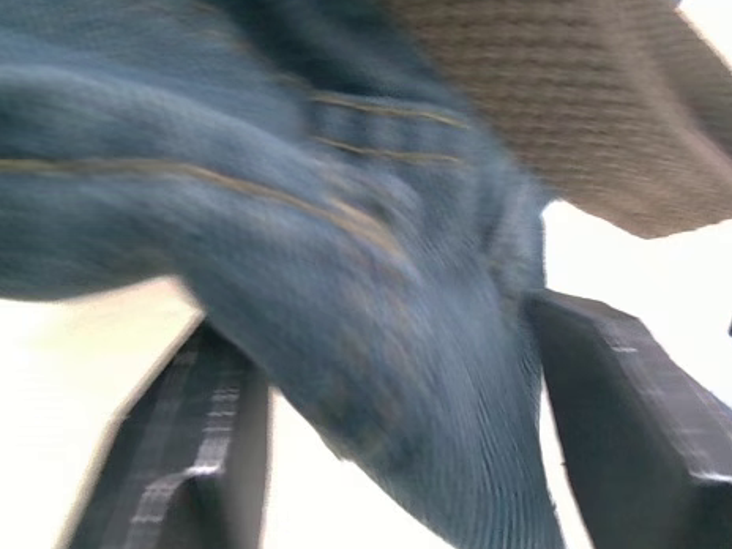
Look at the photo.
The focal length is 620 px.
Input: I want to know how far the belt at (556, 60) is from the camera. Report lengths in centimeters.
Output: Measured from the camera, the belt at (556, 60) is 8.9 centimeters away.
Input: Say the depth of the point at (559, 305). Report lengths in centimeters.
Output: The point at (559, 305) appears at a camera distance of 9.0 centimeters.
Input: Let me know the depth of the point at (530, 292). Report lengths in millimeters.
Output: In camera coordinates, the point at (530, 292) has a depth of 103 millimeters.
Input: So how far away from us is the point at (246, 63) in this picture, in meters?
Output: The point at (246, 63) lies at roughly 0.087 meters from the camera.
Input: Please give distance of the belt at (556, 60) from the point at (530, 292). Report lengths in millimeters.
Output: A straight line from the belt at (556, 60) to the point at (530, 292) would be 37 millimeters long.
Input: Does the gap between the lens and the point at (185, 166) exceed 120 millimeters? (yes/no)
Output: No.
